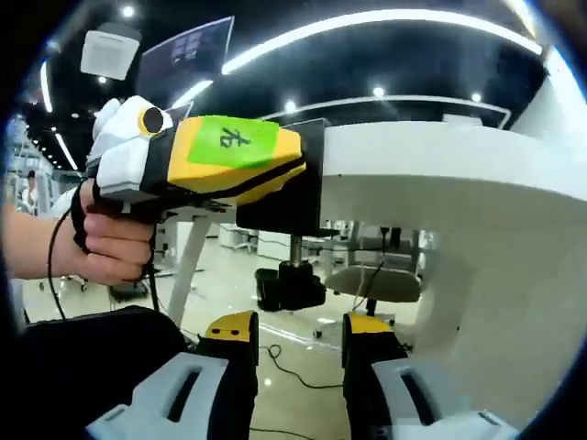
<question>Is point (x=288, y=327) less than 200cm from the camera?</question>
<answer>Yep</answer>
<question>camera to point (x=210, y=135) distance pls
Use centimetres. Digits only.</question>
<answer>5.6</answer>
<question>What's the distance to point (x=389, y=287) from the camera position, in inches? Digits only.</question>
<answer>32.1</answer>
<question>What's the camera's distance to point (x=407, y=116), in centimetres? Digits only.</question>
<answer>280.1</answer>
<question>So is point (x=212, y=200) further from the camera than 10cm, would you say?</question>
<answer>Nope</answer>
